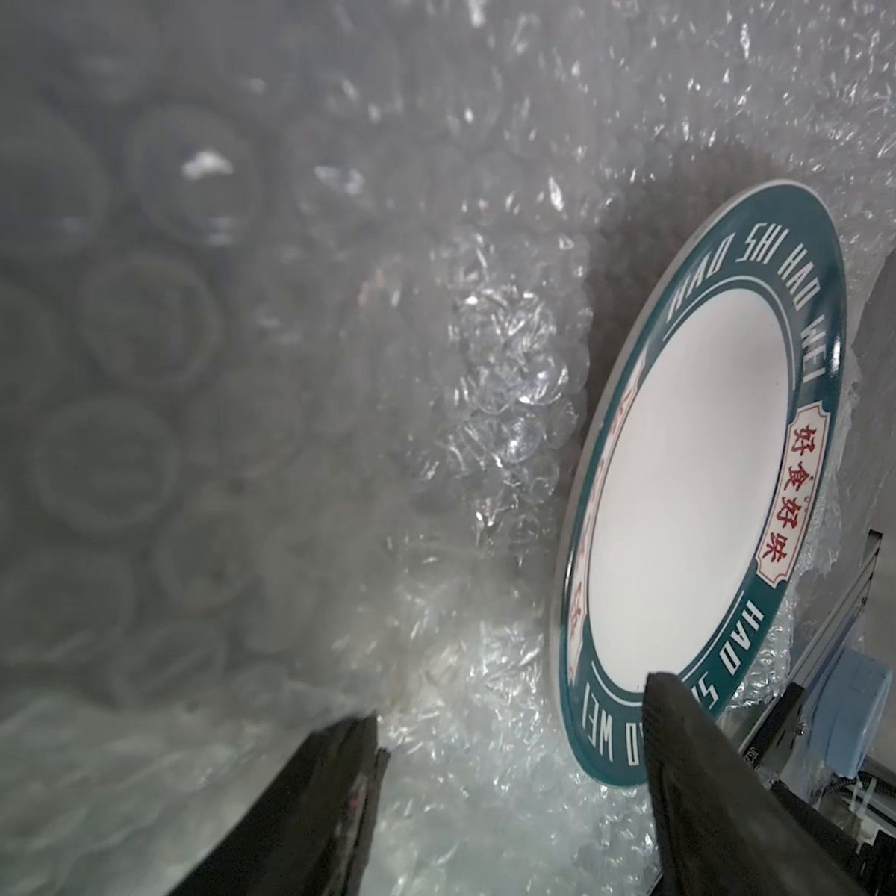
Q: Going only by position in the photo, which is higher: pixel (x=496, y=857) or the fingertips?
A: In the photo, the fingertips appear higher than pixel (x=496, y=857).
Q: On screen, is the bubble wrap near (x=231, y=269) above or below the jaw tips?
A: In the image, the bubble wrap near (x=231, y=269) is above the jaw tips.
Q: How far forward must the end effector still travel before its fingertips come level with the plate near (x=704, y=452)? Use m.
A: The plate near (x=704, y=452) is 0.087 meters ahead.
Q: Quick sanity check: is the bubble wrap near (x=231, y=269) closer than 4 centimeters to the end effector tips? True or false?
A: false
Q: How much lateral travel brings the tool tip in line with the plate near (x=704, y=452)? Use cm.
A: 6.4 centimeters to the right or so.
